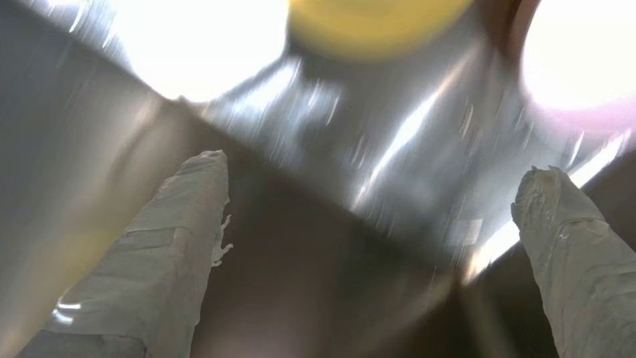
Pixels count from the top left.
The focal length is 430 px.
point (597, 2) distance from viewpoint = 26 cm
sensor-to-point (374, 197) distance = 32 cm
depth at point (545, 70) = 27 cm
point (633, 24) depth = 26 cm
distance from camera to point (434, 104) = 29 cm
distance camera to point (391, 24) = 27 cm
